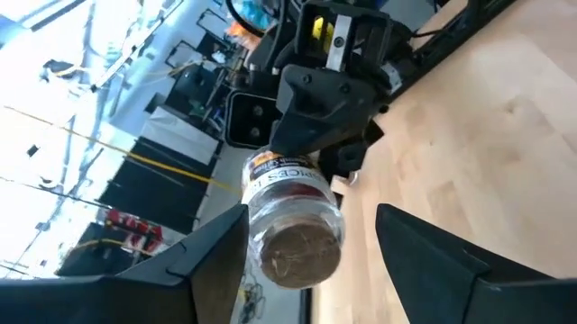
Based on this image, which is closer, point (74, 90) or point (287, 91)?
point (287, 91)

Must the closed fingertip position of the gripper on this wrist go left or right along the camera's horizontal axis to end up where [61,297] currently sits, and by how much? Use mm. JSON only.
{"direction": "left", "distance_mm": 38}

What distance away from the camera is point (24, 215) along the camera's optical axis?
3.657m

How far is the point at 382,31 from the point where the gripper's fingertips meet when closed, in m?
0.128

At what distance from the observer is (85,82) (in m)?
4.286

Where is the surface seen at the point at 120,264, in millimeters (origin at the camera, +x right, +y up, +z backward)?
(-1560, -907, -2648)

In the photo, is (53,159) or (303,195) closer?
(303,195)

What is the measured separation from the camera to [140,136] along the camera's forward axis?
15.216 feet

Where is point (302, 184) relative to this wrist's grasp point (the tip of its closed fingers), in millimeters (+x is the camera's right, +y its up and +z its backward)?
(-6, 12, -2)

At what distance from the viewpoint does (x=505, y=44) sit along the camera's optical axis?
0.490m

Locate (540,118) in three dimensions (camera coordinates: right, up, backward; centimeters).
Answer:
(33.4, 6.3, -38.6)

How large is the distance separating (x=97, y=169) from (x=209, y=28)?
115.73 inches

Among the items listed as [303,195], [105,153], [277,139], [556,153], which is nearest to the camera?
[303,195]

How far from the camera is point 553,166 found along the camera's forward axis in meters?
0.348

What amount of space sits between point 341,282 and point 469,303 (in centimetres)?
53.7

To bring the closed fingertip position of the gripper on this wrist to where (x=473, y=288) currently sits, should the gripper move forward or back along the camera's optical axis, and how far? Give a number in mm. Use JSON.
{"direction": "back", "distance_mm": 50}

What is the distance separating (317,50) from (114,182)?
15.350 ft

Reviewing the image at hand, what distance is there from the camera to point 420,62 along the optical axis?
63.3 centimetres

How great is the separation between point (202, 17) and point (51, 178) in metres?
3.438

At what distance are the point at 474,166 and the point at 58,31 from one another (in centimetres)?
523.7

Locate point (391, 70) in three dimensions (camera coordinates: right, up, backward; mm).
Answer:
(229, 215, -660)

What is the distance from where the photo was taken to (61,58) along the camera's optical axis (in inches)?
157.92

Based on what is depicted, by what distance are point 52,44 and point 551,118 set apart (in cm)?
523.4

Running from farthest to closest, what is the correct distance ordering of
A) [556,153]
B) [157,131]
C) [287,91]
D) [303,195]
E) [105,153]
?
1. [157,131]
2. [105,153]
3. [556,153]
4. [287,91]
5. [303,195]

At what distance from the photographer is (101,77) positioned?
4416 mm

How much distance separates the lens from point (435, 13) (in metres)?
0.734

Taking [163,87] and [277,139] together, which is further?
[163,87]
